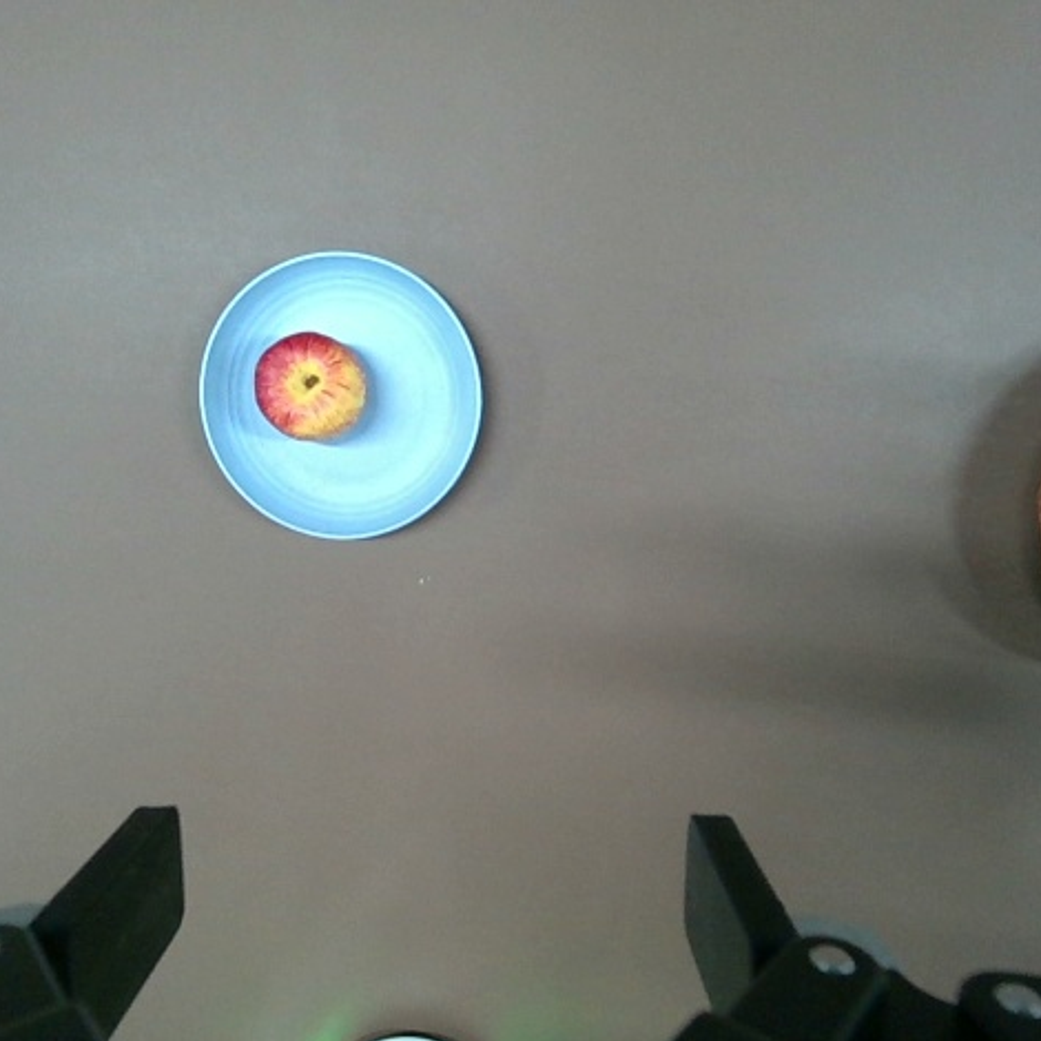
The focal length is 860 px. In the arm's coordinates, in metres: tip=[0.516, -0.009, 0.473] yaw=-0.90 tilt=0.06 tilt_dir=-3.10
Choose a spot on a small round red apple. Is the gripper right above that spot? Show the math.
Small round red apple: pixel (308, 370)
Where the gripper would land: (497, 539)
Offset right in the picture ≈ -0.121 m
Offset up in the picture ≈ 0.121 m
Picture right, in the arm's axes = (cos(yaw), sin(yaw)) = (cos(-0.90), sin(-0.90)) = (0.622, -0.783)
Picture up, in the arm's axes = (-sin(yaw), cos(yaw)) = (0.783, 0.622)
Move = offset right × picture right + offset up × picture up = -0.121 × (0.622, -0.783) + 0.121 × (0.783, 0.622) = (0.019, 0.170) m
Goal = tip + move = (0.516, -0.009) + (0.019, 0.170) = (0.535, 0.161) m
Length of the move = √(0.019² + 0.170²) = 0.171 m
Lined up (within 0.02 m)? 0.171 ≥ 0.02, so no
